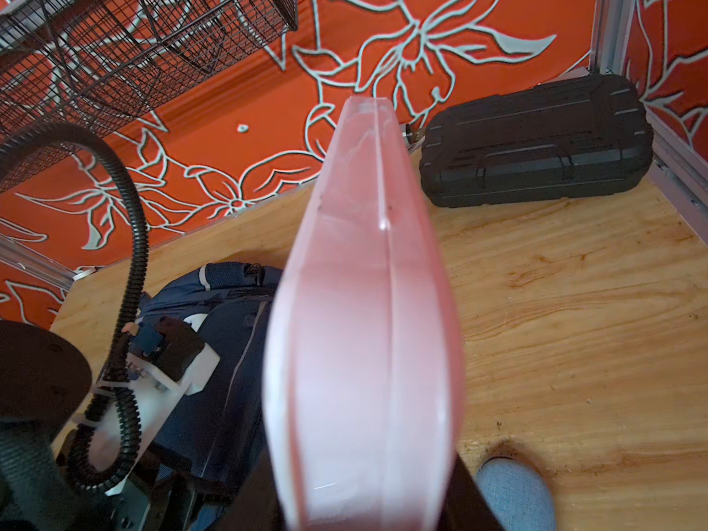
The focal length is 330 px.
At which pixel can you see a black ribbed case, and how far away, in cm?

(535, 146), 38.7 cm

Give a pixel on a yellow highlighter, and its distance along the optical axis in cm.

yellow highlighter not found

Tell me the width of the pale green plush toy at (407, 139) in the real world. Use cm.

not in view

